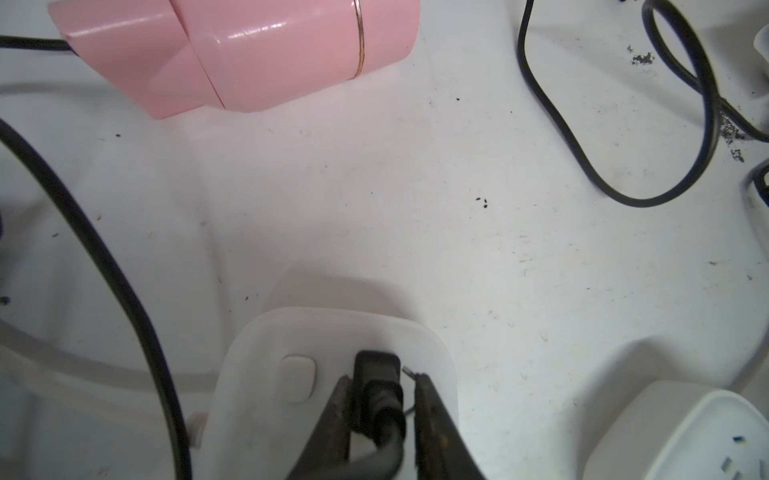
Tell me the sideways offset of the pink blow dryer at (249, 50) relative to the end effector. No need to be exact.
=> 6 centimetres to the left
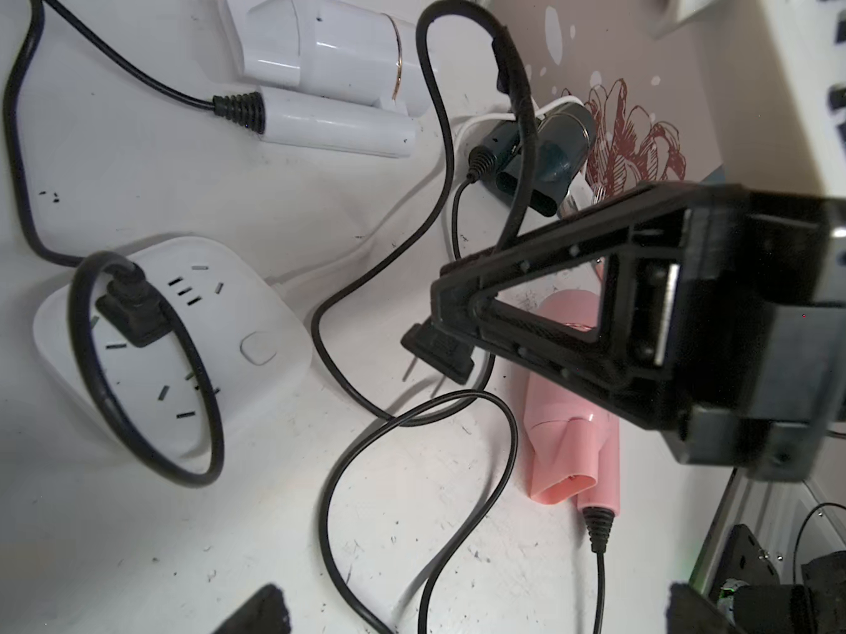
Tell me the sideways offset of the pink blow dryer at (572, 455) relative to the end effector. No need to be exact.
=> 7 centimetres to the right
